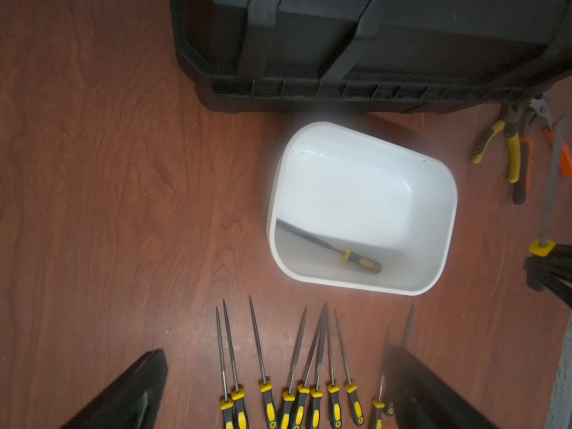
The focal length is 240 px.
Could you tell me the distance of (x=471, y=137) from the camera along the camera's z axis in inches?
16.49

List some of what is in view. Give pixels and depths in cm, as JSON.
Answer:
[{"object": "storage box", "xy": [347, 185], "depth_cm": 34.6}]

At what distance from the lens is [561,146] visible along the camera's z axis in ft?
1.607

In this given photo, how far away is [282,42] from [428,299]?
1.375ft

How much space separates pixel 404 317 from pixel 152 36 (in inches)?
19.66

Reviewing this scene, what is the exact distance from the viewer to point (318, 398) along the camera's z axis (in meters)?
0.343

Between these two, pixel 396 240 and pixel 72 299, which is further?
pixel 396 240

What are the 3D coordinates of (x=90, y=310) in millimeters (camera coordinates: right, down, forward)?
(-218, 100, 257)

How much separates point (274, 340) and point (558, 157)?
62.9 cm

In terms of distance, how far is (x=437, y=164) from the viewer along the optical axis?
31.0 centimetres

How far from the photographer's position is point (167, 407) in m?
0.287

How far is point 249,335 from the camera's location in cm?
31.6

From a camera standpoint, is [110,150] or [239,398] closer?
[110,150]

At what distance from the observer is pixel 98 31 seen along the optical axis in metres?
0.248

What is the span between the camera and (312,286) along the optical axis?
0.341 metres

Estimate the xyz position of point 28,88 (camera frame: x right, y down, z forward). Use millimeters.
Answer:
(-255, -117, 232)

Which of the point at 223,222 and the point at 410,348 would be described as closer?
the point at 223,222

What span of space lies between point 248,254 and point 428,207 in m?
0.261
